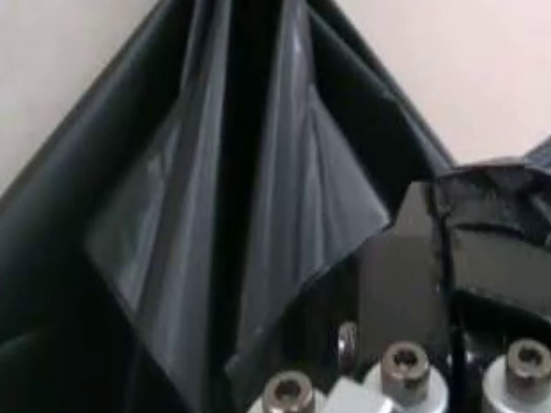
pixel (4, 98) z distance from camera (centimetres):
30.9
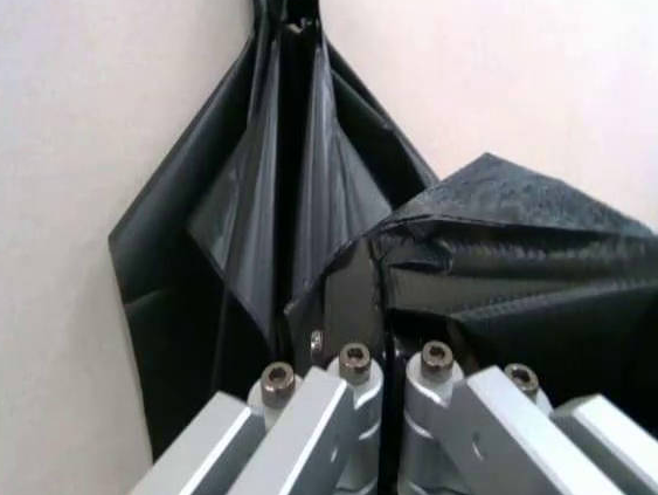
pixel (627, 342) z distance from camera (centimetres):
10.9
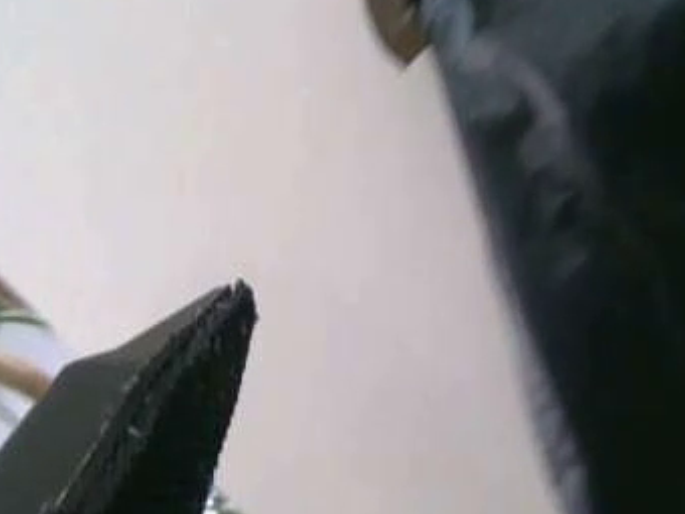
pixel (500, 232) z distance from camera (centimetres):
38.3
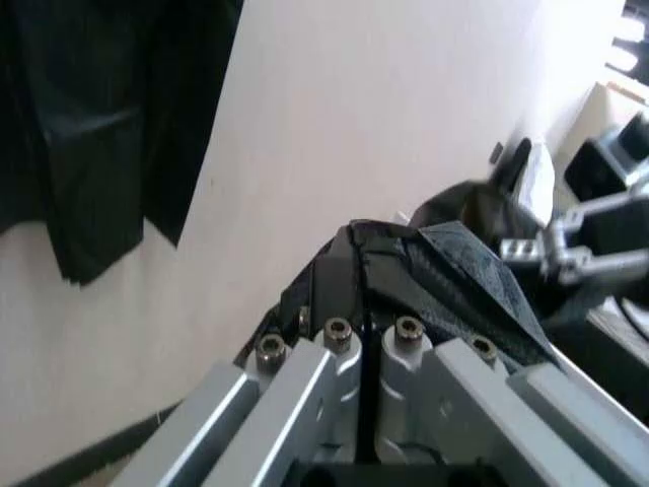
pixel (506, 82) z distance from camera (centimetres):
133.2
